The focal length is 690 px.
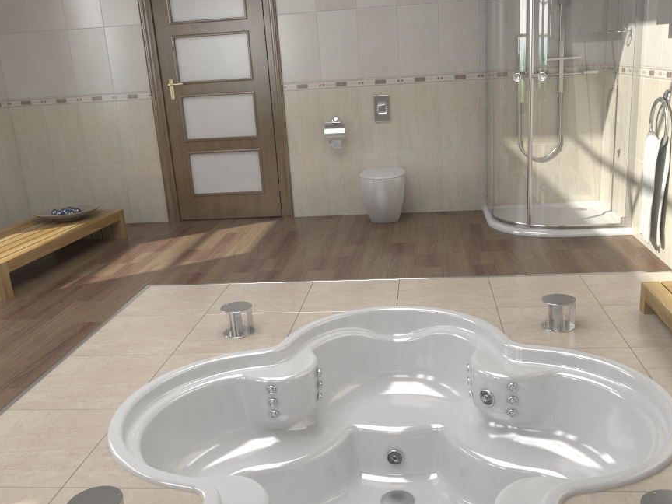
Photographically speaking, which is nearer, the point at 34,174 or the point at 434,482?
the point at 434,482

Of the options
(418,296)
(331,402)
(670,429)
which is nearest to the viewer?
(670,429)

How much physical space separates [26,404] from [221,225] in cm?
296

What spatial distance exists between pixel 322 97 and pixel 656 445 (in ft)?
12.6

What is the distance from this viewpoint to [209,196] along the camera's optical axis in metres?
5.75

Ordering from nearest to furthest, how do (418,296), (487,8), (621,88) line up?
(418,296) < (621,88) < (487,8)

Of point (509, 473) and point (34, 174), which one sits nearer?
point (509, 473)

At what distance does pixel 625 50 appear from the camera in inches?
167

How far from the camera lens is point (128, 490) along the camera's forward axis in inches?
84.2

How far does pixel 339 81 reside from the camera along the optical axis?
5348mm

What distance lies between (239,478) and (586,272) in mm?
2426

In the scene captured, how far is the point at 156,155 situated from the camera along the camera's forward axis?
5.69 meters

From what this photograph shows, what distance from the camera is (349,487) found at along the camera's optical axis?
10.2 ft

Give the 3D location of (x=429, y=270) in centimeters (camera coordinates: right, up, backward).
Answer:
(56, -11, -407)

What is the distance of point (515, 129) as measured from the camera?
458 cm

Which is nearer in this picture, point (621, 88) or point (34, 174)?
point (621, 88)

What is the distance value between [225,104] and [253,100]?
24 cm

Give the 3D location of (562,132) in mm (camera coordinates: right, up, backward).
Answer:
(1458, 767, -4418)

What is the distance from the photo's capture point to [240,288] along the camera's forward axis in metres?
3.99

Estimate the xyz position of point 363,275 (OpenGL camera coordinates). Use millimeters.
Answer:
(163, -140, -4056)

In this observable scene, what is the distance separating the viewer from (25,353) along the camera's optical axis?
3.27m

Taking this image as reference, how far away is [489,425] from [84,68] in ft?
14.1

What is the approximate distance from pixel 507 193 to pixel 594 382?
225cm
